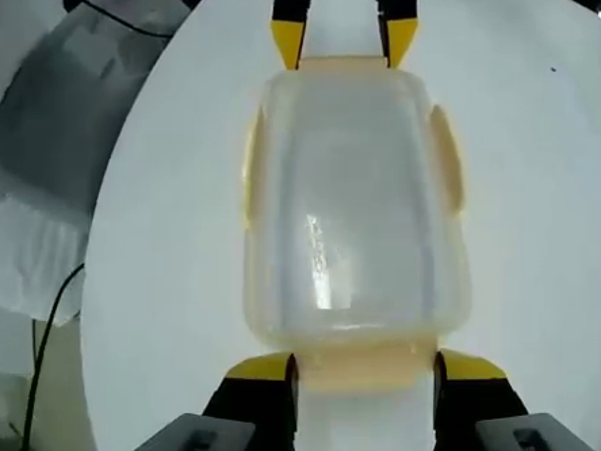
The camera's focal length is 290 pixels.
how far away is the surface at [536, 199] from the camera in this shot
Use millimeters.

About 190 mm from the camera.

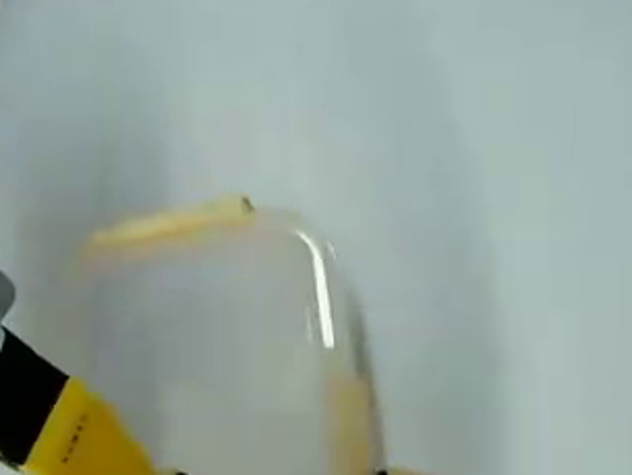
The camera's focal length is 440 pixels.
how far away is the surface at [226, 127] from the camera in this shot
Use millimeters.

About 231 mm from the camera.

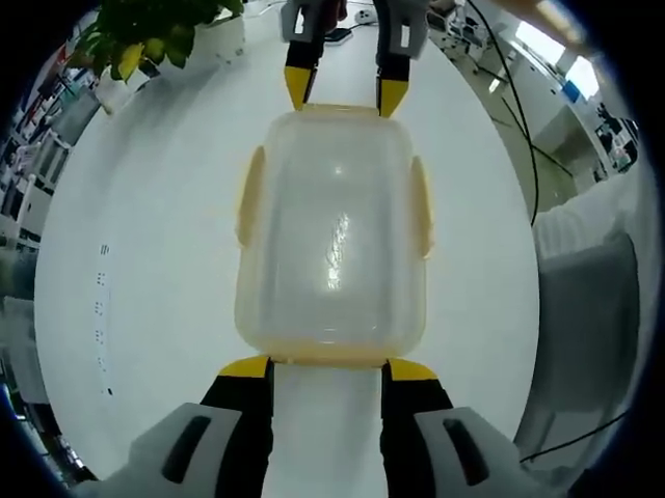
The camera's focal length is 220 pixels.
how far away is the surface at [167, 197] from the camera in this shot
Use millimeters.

About 206 mm from the camera.

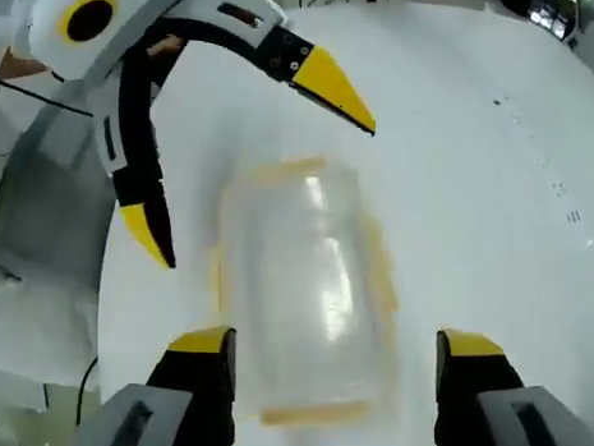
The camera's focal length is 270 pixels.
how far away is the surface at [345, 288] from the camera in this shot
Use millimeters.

About 229 mm from the camera.

